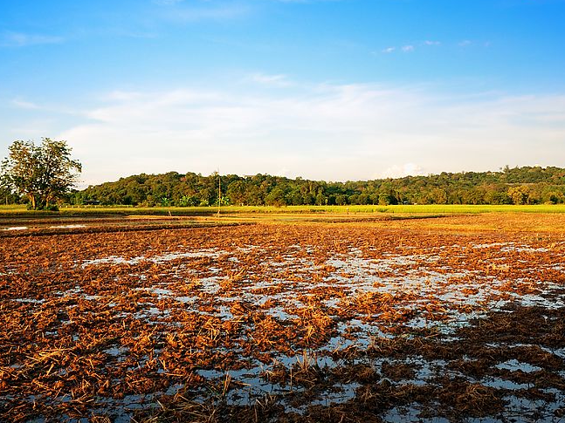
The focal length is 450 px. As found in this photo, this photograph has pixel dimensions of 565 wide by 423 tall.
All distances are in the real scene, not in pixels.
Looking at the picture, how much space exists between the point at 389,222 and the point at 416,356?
4704 centimetres

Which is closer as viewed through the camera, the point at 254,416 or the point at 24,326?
the point at 254,416

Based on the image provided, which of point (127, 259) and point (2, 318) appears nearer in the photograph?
point (2, 318)

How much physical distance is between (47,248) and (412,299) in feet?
61.4

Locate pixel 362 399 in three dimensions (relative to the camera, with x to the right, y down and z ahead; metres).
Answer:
(0.93, 2.21, 5.30)

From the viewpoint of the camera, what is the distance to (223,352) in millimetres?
7122

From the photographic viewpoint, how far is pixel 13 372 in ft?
19.4

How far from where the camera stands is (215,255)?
69.6 ft

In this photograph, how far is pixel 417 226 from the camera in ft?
149

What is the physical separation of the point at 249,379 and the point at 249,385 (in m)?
0.20

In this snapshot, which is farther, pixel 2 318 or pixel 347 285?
pixel 347 285

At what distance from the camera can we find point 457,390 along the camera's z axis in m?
5.67

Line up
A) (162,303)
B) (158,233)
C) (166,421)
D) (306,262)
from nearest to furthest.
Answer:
(166,421), (162,303), (306,262), (158,233)

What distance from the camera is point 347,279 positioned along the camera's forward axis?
14580 mm

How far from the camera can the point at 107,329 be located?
27.1 ft

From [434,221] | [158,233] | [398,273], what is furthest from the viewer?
[434,221]

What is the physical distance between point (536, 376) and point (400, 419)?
8.38 feet

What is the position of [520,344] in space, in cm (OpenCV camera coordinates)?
(392, 222, 773)

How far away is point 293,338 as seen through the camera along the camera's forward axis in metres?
7.91

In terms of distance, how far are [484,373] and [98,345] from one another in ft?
19.4

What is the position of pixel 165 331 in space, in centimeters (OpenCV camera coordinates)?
(-219, 226, 825)

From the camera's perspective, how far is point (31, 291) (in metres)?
11.6

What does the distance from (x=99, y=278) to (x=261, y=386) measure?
9.94m
